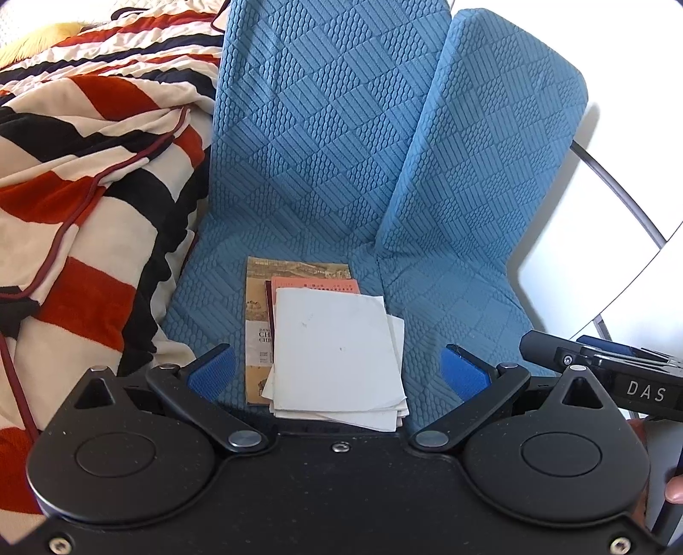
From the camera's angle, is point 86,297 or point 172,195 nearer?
point 86,297

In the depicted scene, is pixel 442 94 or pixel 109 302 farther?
pixel 442 94

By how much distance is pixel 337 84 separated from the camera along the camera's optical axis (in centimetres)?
45.9

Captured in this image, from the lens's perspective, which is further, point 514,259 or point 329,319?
point 514,259

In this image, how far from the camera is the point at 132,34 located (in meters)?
0.686

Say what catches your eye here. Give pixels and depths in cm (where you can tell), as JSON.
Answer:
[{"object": "blue quilted cushion", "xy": [325, 171], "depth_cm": 56.4}, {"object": "tan picture book", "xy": [256, 337], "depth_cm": 44.8}, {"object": "salmon booklet", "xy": [316, 285], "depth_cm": 51.7}, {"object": "dark curved bar", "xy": [615, 188]}]

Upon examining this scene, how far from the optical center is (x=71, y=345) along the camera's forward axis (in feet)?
0.732

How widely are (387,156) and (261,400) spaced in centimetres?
44.8

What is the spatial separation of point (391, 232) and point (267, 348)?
32.8 centimetres

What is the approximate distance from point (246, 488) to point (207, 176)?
63.4 centimetres

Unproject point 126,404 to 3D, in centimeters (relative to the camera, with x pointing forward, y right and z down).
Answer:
(6.3, -5.5, 3.5)

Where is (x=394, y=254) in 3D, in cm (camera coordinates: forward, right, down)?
(65.4, 11.1, -3.4)

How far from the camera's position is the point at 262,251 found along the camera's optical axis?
57.4 centimetres

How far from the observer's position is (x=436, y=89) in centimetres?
43.3

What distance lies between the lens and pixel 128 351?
11.23 inches

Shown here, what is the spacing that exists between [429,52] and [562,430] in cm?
53.9

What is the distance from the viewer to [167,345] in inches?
13.94

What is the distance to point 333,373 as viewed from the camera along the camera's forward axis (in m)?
0.396
